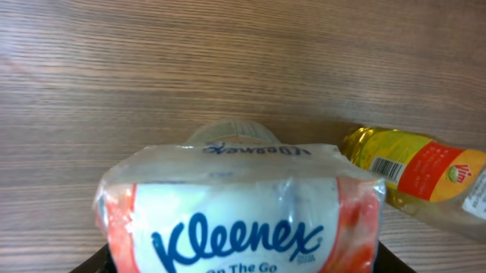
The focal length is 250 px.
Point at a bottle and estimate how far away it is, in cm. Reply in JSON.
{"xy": [433, 171], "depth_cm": 16.5}
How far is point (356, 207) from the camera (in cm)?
5.5
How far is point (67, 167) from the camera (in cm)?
20.4
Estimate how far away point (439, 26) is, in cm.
25.2
